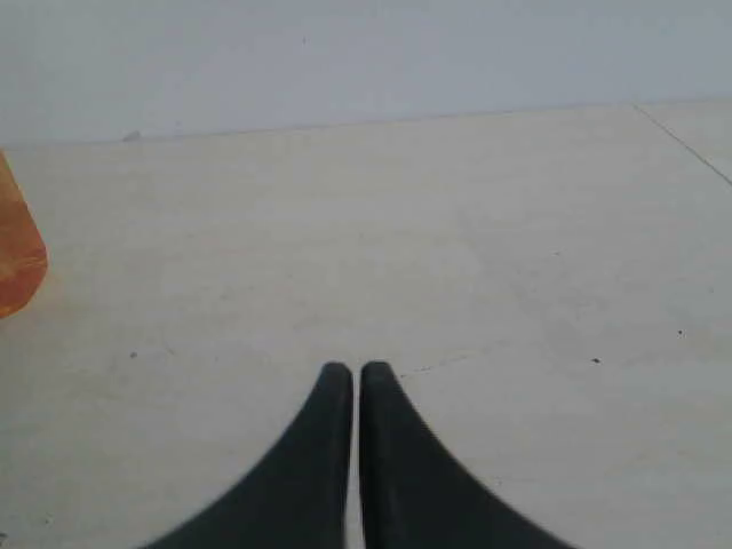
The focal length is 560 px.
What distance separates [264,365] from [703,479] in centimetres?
23.5

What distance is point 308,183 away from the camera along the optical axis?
54.1 centimetres

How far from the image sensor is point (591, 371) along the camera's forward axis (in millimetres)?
324

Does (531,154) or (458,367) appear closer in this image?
(458,367)

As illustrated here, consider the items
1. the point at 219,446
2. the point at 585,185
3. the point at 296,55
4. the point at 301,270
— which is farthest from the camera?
the point at 296,55

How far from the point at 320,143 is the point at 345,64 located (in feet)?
0.300

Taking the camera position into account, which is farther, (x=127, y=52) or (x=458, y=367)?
(x=127, y=52)

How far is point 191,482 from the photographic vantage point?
280 millimetres

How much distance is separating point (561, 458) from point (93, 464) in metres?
0.236

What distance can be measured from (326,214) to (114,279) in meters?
0.175

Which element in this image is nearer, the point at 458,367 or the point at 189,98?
the point at 458,367

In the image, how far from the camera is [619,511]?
0.255 metres

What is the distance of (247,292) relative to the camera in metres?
0.404

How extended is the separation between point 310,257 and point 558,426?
0.217m

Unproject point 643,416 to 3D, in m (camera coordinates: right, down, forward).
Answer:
(0.145, 0.087, 0.296)

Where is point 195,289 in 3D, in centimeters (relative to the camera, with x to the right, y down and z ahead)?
(-12.3, 2.9, 41.0)

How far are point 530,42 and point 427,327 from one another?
1.337ft

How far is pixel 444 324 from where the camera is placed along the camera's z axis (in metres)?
0.363

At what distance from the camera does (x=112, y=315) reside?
393 millimetres

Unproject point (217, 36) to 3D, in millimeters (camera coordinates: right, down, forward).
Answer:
(-154, -225, 597)

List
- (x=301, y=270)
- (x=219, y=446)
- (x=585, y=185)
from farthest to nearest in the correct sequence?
(x=585, y=185)
(x=301, y=270)
(x=219, y=446)

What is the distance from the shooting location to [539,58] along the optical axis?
24.99 inches

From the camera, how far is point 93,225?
1.632 feet
